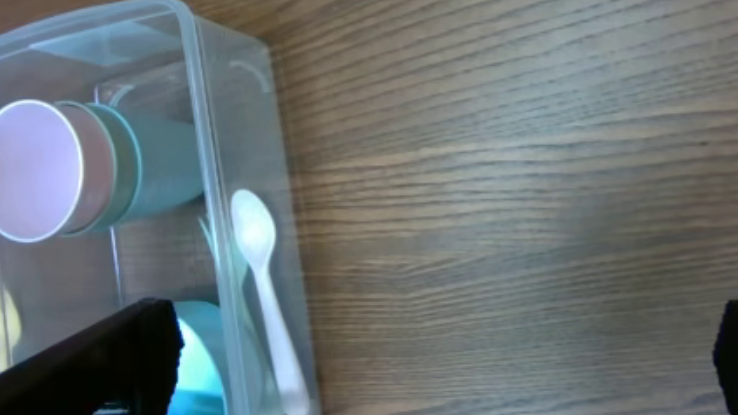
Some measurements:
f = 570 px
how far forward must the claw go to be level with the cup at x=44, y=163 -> 19 cm
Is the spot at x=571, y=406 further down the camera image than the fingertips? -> yes
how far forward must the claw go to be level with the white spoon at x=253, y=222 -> 25 cm
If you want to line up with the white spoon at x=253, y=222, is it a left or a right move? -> left
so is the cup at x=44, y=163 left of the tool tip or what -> yes
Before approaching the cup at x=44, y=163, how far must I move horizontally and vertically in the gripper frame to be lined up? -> left 21 cm; down 7 cm
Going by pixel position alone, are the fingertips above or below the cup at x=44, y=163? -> below
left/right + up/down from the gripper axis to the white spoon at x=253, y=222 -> left 13 cm; down 15 cm
